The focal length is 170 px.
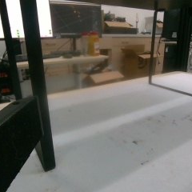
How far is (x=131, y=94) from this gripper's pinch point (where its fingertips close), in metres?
0.332

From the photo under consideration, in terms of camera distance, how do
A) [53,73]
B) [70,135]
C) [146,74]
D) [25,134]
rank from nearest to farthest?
[25,134] → [70,135] → [53,73] → [146,74]

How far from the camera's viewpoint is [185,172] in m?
0.180

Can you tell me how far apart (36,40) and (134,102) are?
0.272 m

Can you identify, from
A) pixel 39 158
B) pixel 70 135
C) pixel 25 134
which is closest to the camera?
pixel 25 134

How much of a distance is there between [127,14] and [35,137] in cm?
52.6

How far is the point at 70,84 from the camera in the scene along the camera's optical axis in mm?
464

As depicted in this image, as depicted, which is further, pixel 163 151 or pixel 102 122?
pixel 102 122

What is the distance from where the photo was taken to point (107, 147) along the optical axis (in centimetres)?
22.9

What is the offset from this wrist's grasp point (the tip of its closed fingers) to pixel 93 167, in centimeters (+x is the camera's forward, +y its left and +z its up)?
(8.3, 2.1, -7.3)

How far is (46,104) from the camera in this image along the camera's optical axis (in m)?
0.172

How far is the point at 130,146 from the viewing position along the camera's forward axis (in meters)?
0.227

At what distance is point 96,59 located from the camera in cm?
48.4

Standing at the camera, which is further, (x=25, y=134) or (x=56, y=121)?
(x=56, y=121)

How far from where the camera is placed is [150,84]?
0.518 metres

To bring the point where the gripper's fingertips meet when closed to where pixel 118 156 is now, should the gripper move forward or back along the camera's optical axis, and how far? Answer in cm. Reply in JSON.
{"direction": "forward", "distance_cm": 9.9}

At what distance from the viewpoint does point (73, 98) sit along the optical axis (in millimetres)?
415

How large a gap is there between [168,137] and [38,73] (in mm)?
195

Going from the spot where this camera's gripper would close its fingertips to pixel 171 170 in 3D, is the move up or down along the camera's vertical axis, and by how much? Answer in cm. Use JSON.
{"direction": "down", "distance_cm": 7.4}

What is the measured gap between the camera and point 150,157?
20.6 cm

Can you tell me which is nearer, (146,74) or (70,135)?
(70,135)

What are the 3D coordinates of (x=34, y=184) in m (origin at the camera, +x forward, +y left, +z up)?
(0.178, 0.061, -0.088)

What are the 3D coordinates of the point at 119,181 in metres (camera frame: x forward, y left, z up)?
(0.174, -0.024, -0.086)

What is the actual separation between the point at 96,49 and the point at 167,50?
0.359m

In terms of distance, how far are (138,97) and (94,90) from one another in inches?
5.07

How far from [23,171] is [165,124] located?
21.5cm

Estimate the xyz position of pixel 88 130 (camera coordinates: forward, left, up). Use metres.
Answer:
(0.275, 0.011, -0.053)
